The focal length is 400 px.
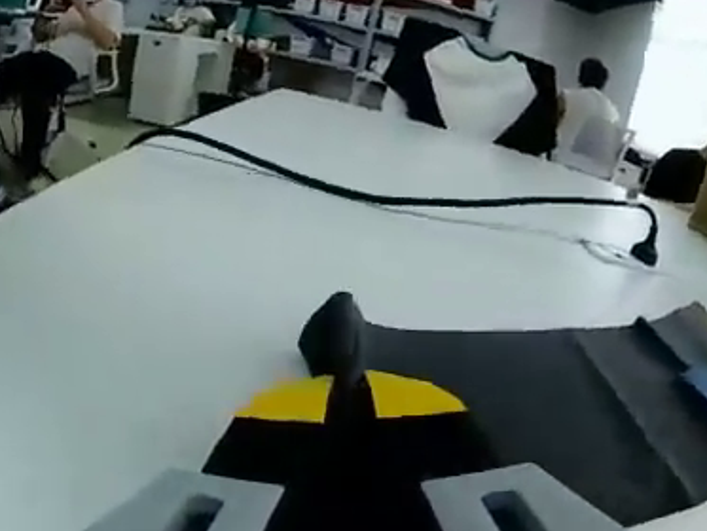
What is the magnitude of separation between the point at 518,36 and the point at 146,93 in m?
4.351

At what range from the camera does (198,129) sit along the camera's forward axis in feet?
1.265

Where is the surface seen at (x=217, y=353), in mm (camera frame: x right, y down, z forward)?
(-50, 34, 141)

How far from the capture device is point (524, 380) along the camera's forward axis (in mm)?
166

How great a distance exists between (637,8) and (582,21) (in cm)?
111.5

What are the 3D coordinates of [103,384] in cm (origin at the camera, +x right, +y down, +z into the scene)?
(-8.2, 4.3, 11.0)

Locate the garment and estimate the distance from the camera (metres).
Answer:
(569, 402), 0.156 metres

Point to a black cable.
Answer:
(380,198)

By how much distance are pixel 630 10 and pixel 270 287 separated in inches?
205.63

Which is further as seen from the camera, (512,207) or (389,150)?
(389,150)

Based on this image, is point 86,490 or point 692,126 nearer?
point 86,490

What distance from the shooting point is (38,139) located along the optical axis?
1407mm

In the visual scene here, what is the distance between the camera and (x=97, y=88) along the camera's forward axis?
164.4 cm

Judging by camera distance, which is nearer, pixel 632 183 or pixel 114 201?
pixel 114 201

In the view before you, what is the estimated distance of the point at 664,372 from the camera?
0.185 metres

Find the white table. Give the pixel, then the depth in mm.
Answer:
(76, 317), 128 mm

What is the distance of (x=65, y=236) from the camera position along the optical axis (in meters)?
0.166

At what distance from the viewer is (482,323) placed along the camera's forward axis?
0.204 metres

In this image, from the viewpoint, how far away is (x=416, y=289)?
219 millimetres

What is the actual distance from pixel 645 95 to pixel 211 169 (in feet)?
14.372
